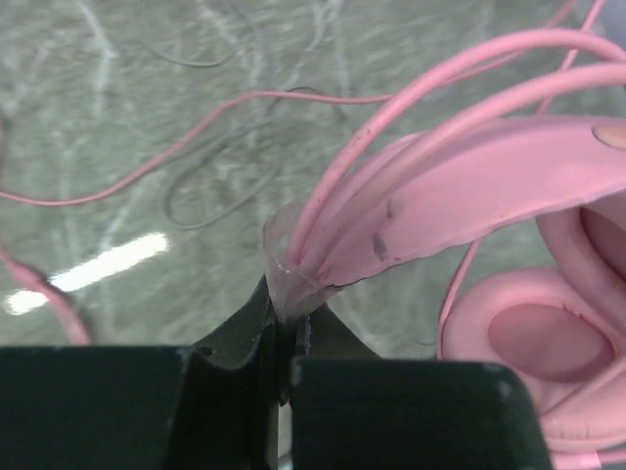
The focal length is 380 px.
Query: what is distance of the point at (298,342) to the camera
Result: It's roughly 8.4 centimeters from the lens.
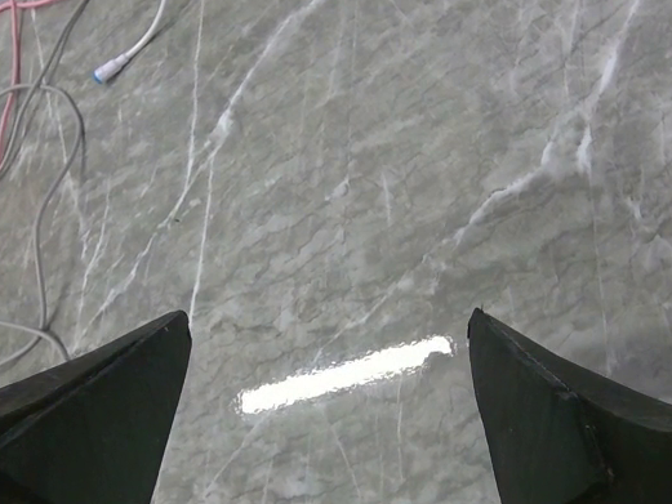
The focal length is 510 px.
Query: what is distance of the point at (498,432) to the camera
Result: It's roughly 11.9 centimeters from the lens.
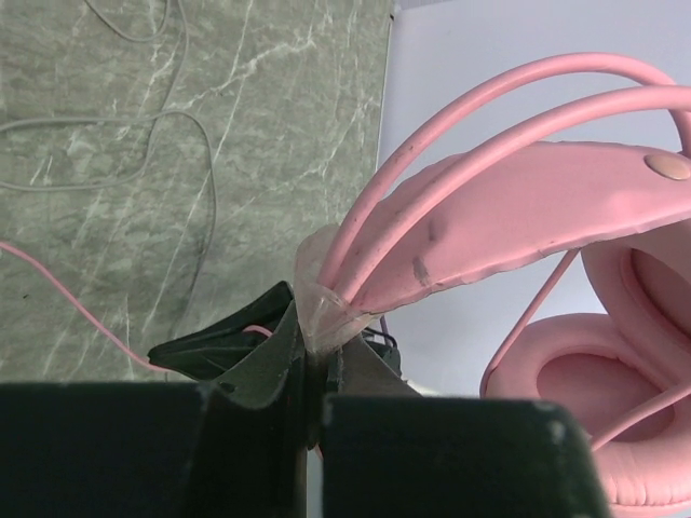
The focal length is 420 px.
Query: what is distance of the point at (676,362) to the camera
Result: It's roughly 18.1 centimeters from the lens.
